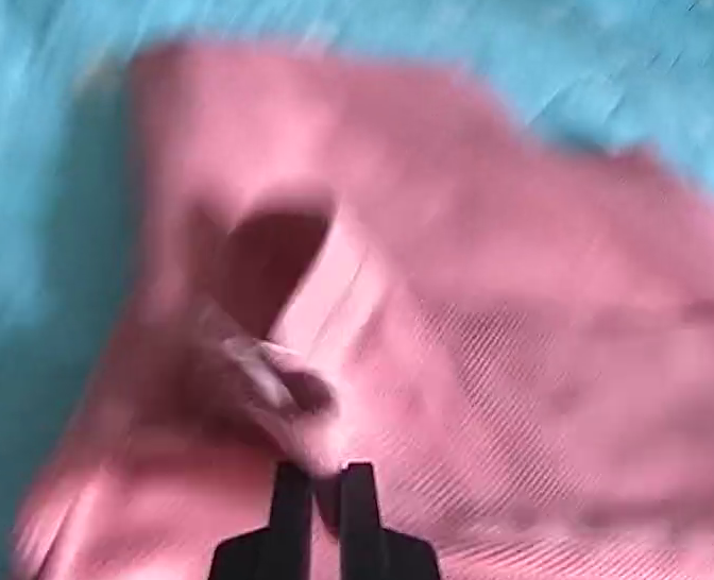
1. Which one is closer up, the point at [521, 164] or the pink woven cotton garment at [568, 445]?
pink woven cotton garment at [568, 445]
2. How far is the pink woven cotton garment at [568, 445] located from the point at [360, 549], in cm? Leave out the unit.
10.6
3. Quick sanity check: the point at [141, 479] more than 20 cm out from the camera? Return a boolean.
false
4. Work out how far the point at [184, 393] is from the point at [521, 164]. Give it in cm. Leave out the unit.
16.3
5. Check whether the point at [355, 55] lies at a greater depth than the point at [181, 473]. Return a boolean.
true
